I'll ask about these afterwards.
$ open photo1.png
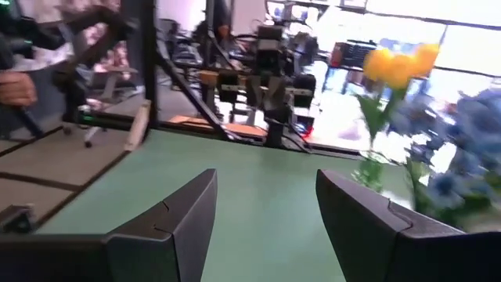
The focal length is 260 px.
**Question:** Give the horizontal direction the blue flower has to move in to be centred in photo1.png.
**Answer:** left

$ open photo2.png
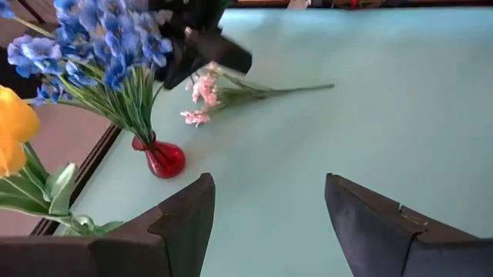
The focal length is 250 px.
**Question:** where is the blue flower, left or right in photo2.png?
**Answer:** left

